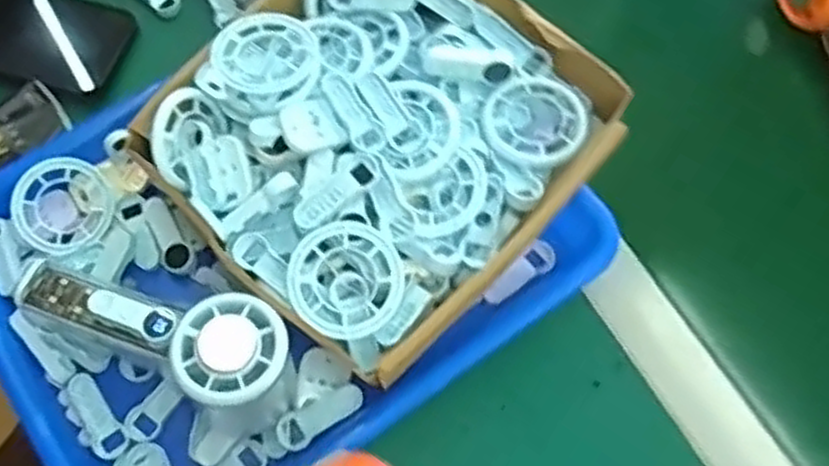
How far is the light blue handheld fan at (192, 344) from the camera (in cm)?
42.8
